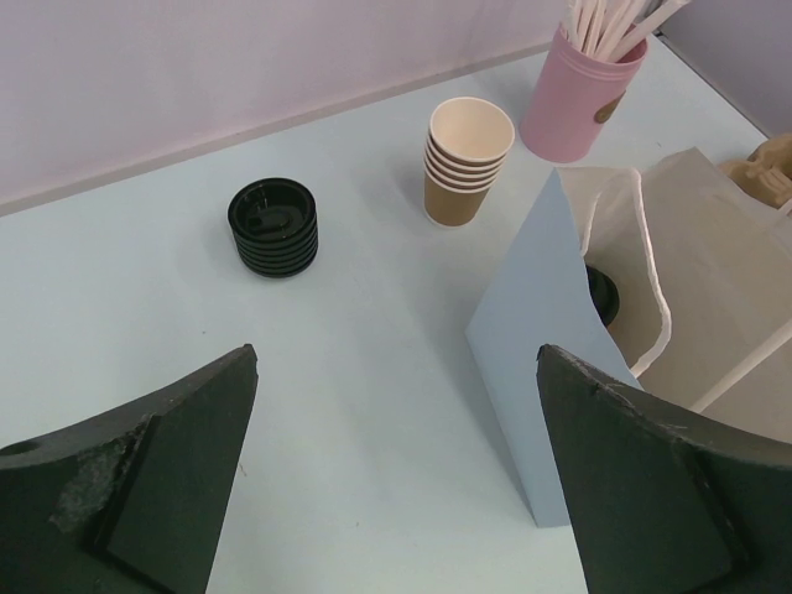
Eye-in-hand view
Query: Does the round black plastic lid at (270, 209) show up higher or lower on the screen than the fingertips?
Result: higher
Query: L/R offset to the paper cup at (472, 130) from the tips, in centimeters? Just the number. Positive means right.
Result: 8.3
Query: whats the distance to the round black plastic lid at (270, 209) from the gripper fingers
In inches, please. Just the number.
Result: 16.3
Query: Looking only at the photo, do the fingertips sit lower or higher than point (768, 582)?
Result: higher
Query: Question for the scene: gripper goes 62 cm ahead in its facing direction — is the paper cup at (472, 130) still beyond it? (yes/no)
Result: no
